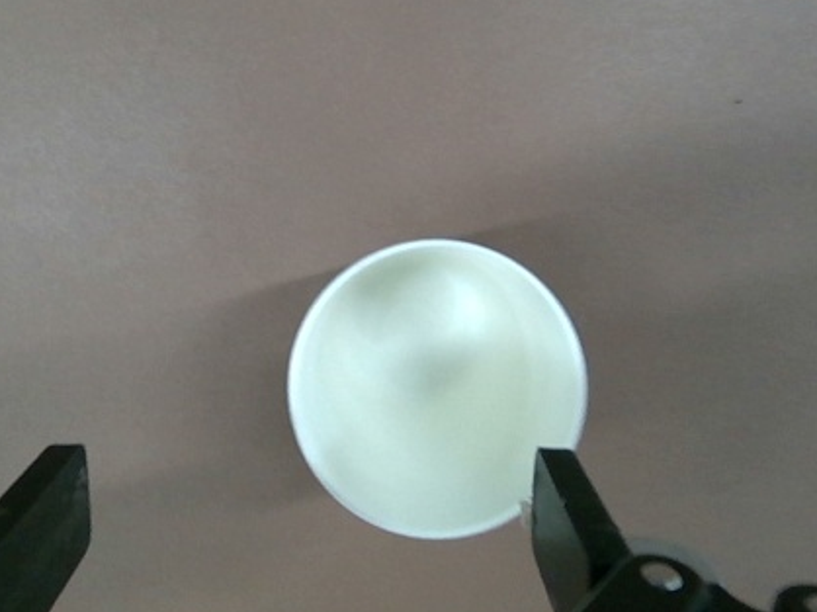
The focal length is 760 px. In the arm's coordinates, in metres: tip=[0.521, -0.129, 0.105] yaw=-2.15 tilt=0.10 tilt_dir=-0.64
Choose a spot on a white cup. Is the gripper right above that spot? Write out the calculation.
White cup: at (436, 360)
Spot straight below the gripper: (317, 447)
Error right in the picture ~ 0.039 m
Error up in the picture ~ 0.006 m
Picture right, in the arm's axes = (cos(yaw), sin(yaw)) = (cos(-2.15), sin(-2.15)) = (-0.547, -0.837)
Picture up, in the arm's axes = (-sin(yaw), cos(yaw)) = (0.837, -0.547)
Move = error right * picture right + error up * picture up = 0.039 * (-0.547, -0.837) + 0.006 * (0.837, -0.547) = (-0.016, -0.036) m
Target = tip + move = (0.521, -0.129) + (-0.016, -0.036) = (0.505, -0.165) m
Length of the move = sqrt((-0.016)**2 + (-0.036)**2) = 0.039 m
Lined up (within 0.02 m)? 0.039 >= 0.02, so no
